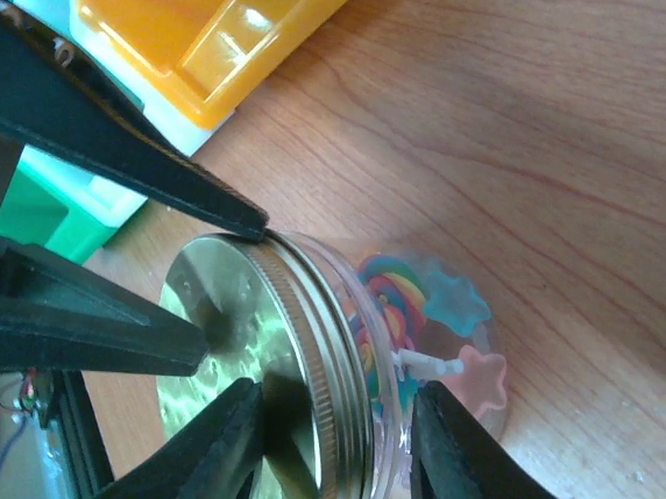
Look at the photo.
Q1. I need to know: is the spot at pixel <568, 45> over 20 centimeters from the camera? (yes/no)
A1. No.

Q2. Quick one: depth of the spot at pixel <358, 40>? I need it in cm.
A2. 17.9 centimeters.

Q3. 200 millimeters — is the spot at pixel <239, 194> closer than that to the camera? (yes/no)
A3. Yes.

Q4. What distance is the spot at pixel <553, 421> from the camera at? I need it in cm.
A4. 11.9 centimeters.

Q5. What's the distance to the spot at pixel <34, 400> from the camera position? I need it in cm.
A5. 50.0 centimeters.

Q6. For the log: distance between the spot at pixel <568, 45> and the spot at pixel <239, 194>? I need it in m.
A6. 0.097 meters.

